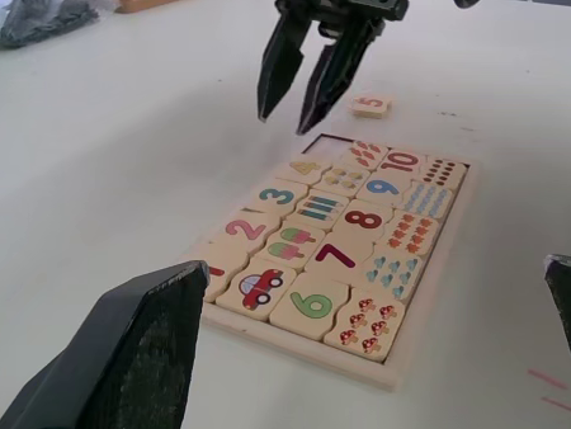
Depth reading at pixel (374, 419)?
1) 7.3 inches 2) 3.8 inches
1)
Depth reading at pixel (235, 278)?
1) 4.6 inches 2) 2.1 inches 3) 9.7 inches
3)
Depth reading at pixel (175, 211)?
1) 4.9 inches 2) 7.6 inches 3) 11.8 inches
3)
Depth reading at pixel (429, 391)?
1) 7.6 inches 2) 4.9 inches
1)
Depth reading at pixel (561, 230)?
1) 6.6 inches 2) 10.9 inches
2)
Depth reading at pixel (183, 320)?
1) 2.1 inches 2) 3.5 inches
2)
How far back from the lens is pixel (292, 206)?
1) 11.7 inches 2) 17.6 inches
1)
Please compute the straight-line distance between pixel (429, 391) and pixel (183, 320).
1) 9.5 inches 2) 5.5 inches 3) 16.3 inches
2)
